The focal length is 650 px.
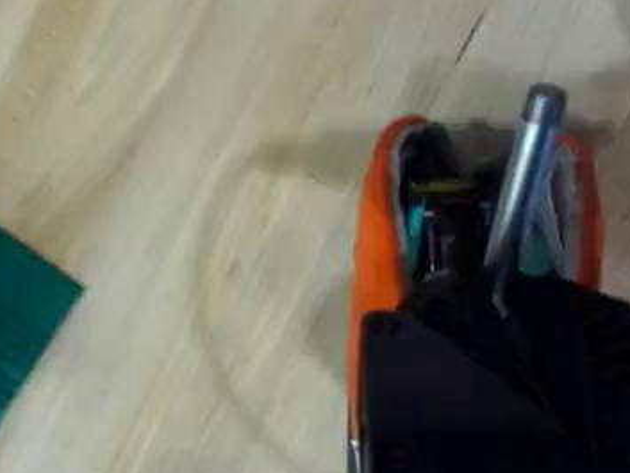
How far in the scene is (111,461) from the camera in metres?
0.369

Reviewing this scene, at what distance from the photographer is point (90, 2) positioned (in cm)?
37.5

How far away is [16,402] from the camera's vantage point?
0.379 m

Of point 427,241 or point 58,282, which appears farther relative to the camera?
point 58,282

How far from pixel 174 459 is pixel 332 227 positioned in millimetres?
155

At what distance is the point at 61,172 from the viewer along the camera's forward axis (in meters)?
0.376

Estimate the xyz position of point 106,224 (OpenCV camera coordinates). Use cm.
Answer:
(-11.6, -0.7, 37.1)

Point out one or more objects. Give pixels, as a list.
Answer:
- dark grey pen [525,179]
- bag [377,268]

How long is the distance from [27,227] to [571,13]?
0.319 m

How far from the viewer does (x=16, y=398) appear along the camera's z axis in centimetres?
37.9

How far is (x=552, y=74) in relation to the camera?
0.330 m

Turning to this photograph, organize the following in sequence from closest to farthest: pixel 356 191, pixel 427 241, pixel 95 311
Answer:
pixel 427 241, pixel 356 191, pixel 95 311

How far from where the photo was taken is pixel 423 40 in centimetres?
34.2

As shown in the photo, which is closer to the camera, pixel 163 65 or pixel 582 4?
pixel 582 4

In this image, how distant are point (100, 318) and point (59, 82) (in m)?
0.135

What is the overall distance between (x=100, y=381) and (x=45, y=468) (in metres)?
0.060

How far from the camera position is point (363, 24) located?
34.8cm

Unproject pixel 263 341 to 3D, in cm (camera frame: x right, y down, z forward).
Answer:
(-2.8, 5.7, 35.5)
